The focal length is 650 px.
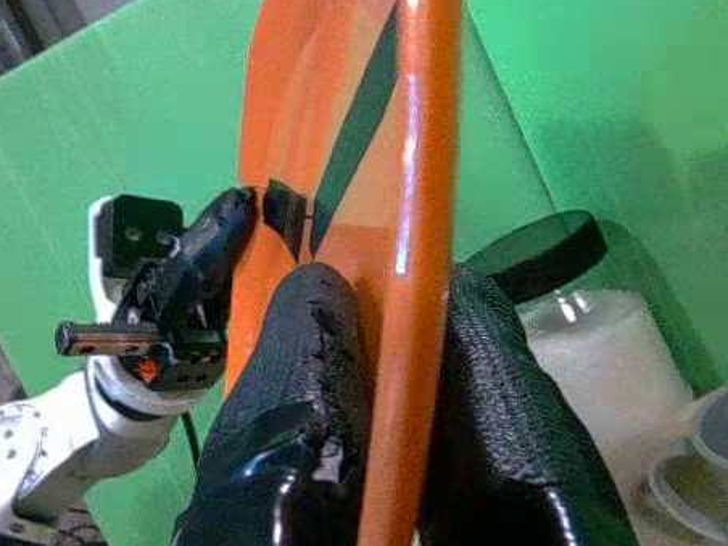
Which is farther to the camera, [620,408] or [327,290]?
[620,408]

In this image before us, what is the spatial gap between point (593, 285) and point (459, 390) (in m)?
0.404

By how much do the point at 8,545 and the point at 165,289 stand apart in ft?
0.551

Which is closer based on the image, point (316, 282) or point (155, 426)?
point (316, 282)

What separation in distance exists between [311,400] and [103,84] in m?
0.513

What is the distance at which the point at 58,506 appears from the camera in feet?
1.120

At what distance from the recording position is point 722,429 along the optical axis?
1.060ft

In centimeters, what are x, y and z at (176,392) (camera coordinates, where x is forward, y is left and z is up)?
(30.8, 9.0, -5.7)

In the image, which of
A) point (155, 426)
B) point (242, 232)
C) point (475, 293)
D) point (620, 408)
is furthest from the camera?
point (620, 408)

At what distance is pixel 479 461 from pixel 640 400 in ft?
1.367

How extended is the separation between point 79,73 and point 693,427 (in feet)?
1.596

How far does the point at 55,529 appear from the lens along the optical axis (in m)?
0.350

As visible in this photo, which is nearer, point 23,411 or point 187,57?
point 23,411

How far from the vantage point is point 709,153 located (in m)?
0.327

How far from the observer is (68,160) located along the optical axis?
1.641 ft

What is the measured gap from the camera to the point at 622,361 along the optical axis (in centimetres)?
43.5

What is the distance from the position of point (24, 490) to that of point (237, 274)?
6.76 inches

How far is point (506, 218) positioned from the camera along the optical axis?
21.32 inches

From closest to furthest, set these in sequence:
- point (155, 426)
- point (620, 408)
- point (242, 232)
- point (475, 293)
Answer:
1. point (475, 293)
2. point (242, 232)
3. point (155, 426)
4. point (620, 408)

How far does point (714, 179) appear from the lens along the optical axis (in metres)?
0.334

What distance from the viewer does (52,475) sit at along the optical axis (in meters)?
0.327

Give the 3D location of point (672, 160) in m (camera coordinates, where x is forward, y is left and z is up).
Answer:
(0.355, -0.166, 0.061)

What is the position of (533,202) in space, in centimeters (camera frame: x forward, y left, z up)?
(52.8, -13.6, 5.7)
